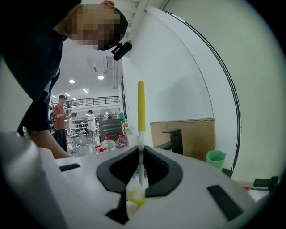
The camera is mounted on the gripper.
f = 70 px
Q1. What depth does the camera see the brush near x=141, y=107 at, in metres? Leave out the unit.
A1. 0.106

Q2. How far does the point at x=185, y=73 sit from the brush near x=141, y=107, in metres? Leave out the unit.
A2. 0.379

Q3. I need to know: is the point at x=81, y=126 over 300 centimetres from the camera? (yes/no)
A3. yes

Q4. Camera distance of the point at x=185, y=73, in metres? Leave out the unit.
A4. 0.312

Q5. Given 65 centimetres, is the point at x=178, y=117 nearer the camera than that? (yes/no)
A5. yes

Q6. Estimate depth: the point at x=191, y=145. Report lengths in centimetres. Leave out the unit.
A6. 28.4

